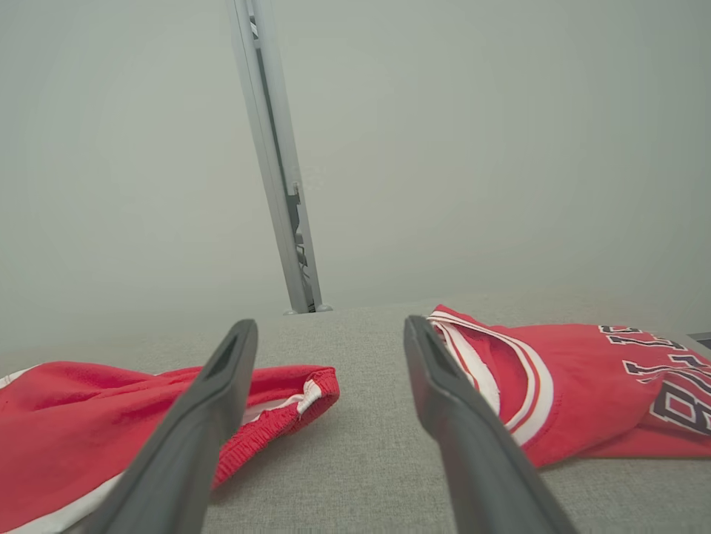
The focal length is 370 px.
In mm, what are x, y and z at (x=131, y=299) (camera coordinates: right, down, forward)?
(-492, 72, 768)

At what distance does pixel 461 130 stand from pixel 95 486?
2.259ft

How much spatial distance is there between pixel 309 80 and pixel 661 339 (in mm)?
603

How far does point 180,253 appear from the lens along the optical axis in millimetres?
733

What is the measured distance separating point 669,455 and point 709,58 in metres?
0.719

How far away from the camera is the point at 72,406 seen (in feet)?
0.878

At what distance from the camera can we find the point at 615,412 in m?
0.238

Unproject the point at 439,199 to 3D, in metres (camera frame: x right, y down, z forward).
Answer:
(0.158, -0.128, 0.712)

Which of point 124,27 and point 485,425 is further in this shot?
point 124,27

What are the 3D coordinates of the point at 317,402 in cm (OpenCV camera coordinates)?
(-2.7, 9.6, 25.8)

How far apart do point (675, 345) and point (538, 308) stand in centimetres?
15.1

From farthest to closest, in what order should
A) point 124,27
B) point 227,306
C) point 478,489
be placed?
point 227,306, point 124,27, point 478,489

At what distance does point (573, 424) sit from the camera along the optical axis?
238mm

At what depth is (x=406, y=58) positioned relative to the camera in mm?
626

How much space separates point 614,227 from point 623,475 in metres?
0.631

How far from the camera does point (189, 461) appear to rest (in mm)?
62

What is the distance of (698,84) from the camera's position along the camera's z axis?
25.03 inches

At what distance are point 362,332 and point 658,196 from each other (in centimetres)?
65.1

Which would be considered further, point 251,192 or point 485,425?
point 251,192

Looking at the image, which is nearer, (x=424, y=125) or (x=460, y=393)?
(x=460, y=393)

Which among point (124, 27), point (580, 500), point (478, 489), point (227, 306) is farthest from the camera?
point (227, 306)

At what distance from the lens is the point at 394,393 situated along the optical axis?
1.023 feet

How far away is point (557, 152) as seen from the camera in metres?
0.680
